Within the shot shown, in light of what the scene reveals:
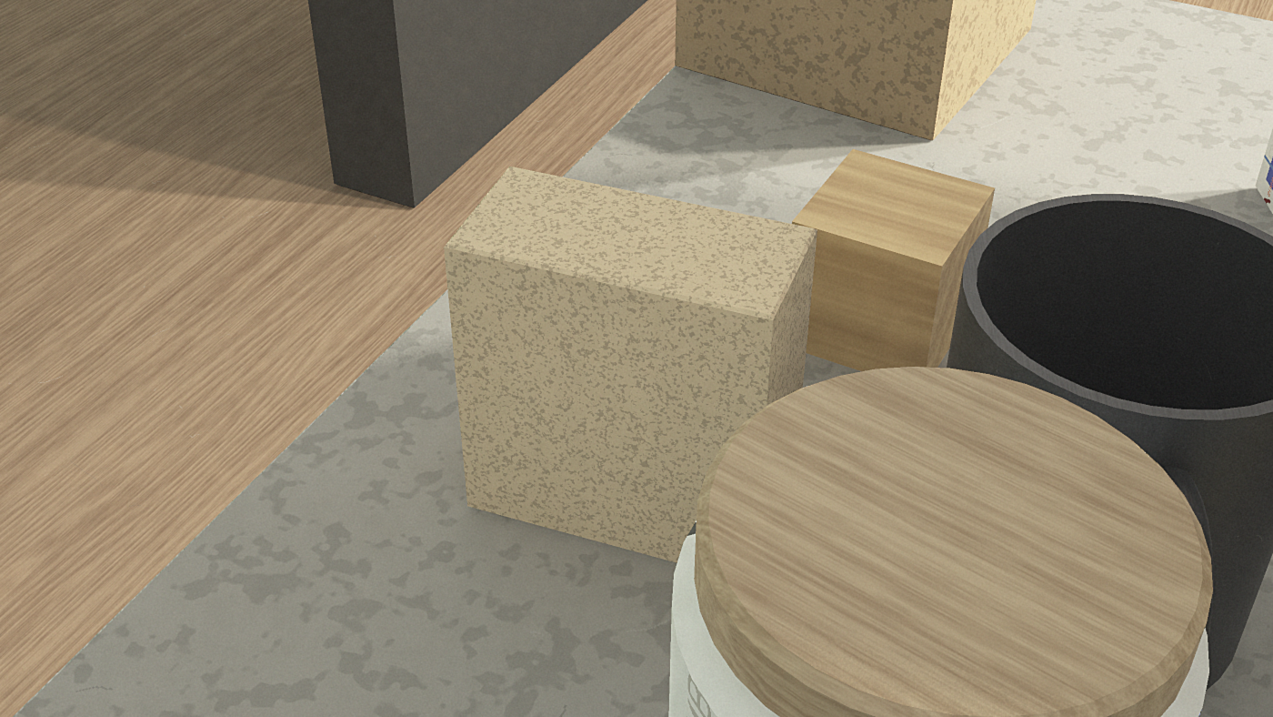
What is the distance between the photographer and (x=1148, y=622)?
23.2cm

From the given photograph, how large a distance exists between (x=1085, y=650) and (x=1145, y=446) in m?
0.09

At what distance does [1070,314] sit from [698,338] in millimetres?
100

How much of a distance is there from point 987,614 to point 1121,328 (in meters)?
0.17

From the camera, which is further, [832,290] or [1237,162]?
[1237,162]

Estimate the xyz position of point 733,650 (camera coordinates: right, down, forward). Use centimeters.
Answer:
(1.5, 4.5, 23.8)

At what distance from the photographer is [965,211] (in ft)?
1.46

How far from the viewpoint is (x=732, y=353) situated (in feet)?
1.14

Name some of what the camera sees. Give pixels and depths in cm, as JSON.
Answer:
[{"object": "box", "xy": [616, 350], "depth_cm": 36.0}]

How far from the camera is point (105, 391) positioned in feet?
4.66

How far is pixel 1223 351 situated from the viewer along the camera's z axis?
372mm

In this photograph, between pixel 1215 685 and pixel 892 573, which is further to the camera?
pixel 1215 685

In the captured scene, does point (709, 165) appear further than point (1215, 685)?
Yes

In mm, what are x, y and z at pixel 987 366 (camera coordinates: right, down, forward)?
(74, 2, 326)

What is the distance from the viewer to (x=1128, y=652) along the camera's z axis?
8.95 inches

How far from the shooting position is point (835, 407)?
0.886ft

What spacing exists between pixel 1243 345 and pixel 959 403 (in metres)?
0.13

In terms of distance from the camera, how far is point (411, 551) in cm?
40.1
